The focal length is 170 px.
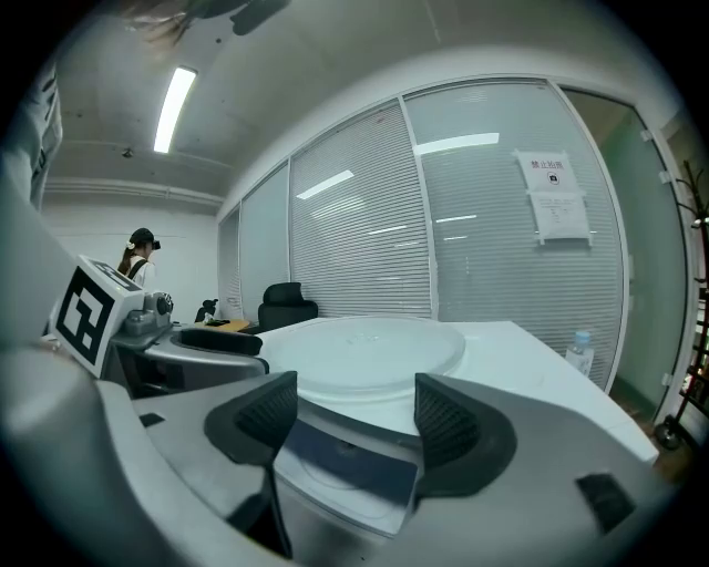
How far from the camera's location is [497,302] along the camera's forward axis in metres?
0.62

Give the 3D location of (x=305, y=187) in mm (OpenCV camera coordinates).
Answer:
(-398, -827, 1178)

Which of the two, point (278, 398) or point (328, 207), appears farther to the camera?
point (328, 207)

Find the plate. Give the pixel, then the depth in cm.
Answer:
(365, 349), 21.4 cm

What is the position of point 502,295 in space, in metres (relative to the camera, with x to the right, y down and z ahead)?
(0.660, 0.017, 0.607)

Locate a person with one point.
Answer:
[139,255]

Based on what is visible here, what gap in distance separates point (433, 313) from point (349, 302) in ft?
1.63

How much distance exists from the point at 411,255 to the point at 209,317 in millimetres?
2150

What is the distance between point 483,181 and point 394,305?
77.4 centimetres

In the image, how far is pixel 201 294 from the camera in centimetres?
217.2

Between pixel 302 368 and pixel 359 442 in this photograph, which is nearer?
pixel 359 442

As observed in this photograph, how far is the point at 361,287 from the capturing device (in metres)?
0.98

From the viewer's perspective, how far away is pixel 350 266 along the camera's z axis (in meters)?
1.01

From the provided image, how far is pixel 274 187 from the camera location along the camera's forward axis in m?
1.40

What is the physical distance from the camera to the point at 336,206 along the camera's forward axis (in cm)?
103.6

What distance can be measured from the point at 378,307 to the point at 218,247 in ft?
9.57

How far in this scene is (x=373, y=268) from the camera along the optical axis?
93.1 cm

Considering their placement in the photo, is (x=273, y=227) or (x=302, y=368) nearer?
(x=302, y=368)

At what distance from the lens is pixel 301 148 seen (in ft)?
3.85
